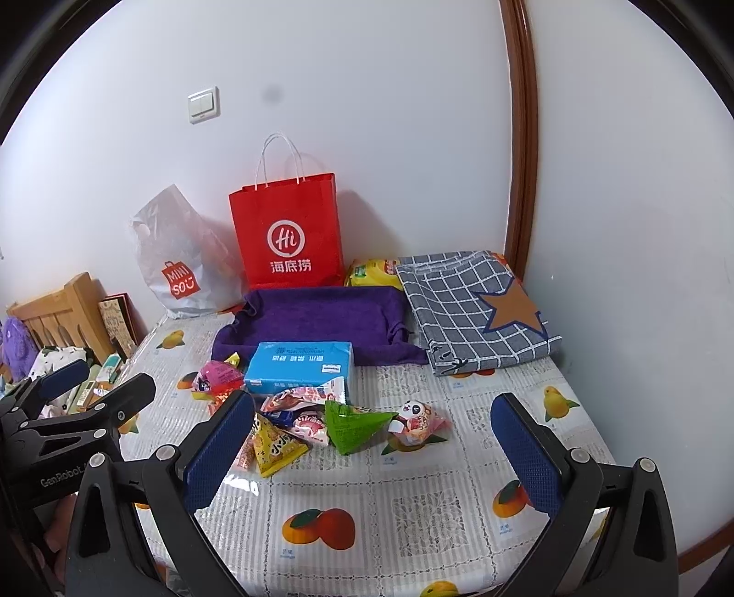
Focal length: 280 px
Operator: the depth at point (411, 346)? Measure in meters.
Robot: 0.456
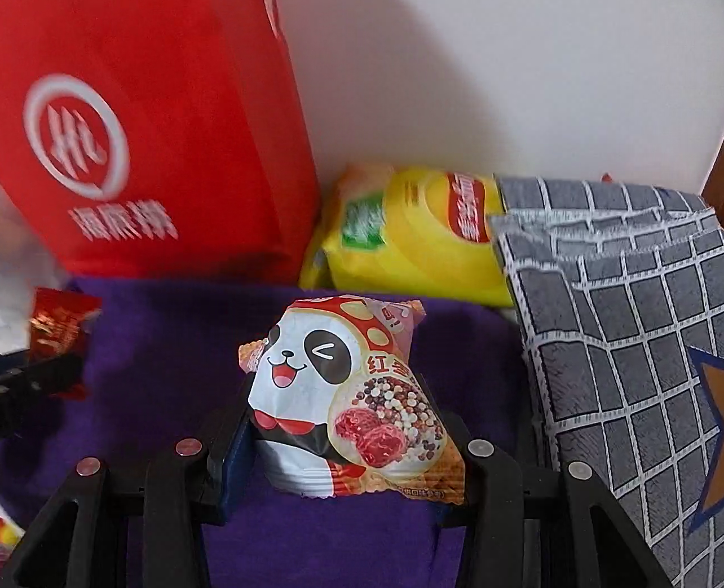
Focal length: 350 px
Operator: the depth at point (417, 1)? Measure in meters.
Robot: 0.166
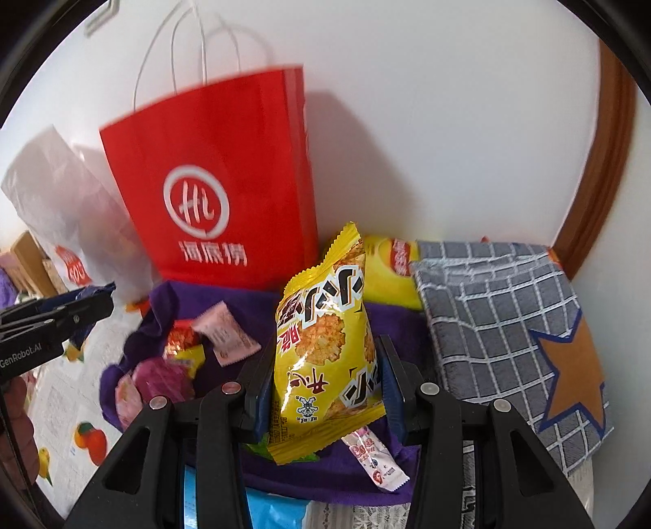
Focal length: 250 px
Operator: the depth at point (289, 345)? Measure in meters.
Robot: 0.086
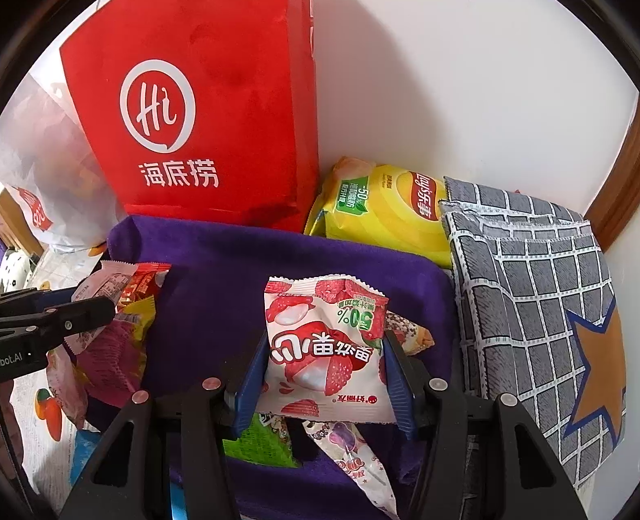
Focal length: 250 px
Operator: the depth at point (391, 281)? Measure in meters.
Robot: 0.193
